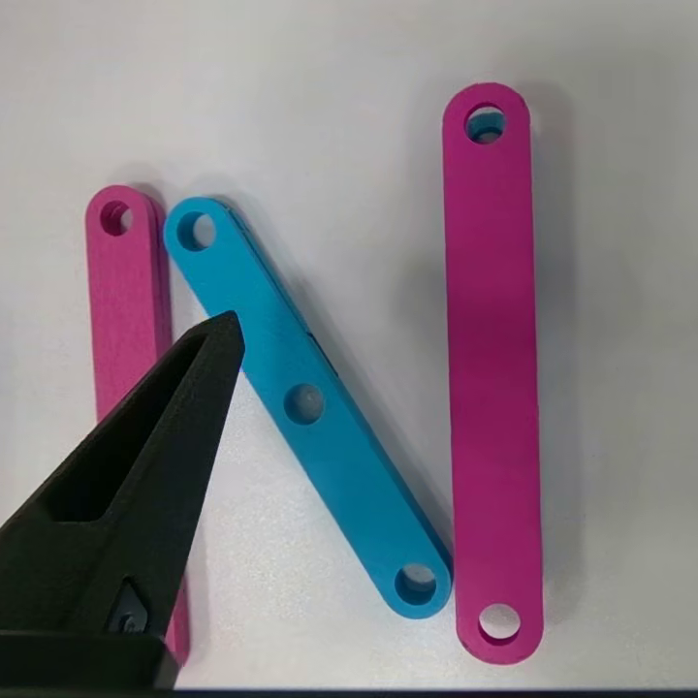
the blue strip at (231,279) real-world length	12 cm
object width the blue strip at (231,279)	2 cm
